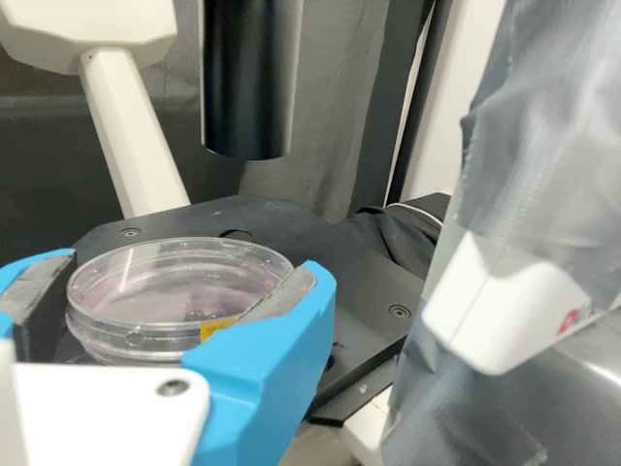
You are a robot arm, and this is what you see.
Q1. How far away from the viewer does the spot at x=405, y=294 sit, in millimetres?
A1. 249

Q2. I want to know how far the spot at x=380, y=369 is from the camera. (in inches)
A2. 8.2

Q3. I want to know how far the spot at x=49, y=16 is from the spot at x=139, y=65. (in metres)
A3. 0.071

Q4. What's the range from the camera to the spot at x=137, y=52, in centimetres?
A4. 32.0

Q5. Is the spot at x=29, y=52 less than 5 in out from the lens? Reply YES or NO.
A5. NO

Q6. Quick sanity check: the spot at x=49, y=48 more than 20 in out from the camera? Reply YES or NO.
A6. NO

